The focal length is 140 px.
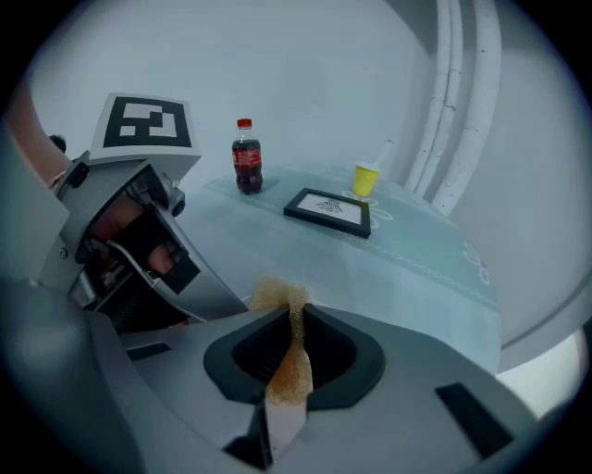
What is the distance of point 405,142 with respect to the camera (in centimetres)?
59.0

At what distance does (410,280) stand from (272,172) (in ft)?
1.509

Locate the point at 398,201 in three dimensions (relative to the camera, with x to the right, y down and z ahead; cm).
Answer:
(29.9, -10.4, 35.3)

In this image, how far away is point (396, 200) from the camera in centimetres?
35.5

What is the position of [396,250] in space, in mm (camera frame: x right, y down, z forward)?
(164, 23, 202)

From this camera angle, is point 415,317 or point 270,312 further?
point 415,317

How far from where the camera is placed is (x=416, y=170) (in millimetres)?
447

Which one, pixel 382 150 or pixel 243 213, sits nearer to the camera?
pixel 243 213

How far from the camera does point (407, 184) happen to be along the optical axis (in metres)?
0.509

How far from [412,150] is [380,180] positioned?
0.430m

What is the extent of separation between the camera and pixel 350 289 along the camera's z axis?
0.494 ft

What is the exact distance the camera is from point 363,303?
5.42 inches

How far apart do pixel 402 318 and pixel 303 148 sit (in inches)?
29.58

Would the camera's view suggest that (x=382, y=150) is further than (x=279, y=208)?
Yes

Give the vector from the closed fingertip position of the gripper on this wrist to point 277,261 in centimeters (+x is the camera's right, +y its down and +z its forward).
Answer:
(-1.8, -2.1, 6.8)

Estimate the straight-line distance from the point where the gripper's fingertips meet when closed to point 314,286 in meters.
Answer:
0.053

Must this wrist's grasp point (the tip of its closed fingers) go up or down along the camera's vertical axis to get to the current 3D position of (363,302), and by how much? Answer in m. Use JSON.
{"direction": "down", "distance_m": 0.020}

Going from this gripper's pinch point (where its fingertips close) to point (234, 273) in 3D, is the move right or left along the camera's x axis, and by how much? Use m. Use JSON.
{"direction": "left", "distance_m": 0.067}

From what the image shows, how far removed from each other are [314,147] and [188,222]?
66.5cm

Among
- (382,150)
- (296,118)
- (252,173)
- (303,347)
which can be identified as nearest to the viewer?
(303,347)

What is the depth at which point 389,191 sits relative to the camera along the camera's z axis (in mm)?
410

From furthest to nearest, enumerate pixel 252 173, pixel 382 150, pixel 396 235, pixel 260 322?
pixel 382 150 > pixel 252 173 > pixel 396 235 > pixel 260 322

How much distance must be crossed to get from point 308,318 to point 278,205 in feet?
0.740

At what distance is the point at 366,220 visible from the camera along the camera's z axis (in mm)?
234

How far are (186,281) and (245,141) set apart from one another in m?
0.281

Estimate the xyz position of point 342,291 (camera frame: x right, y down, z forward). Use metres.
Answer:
(0.052, 0.062, 0.149)

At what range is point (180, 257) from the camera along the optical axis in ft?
0.208
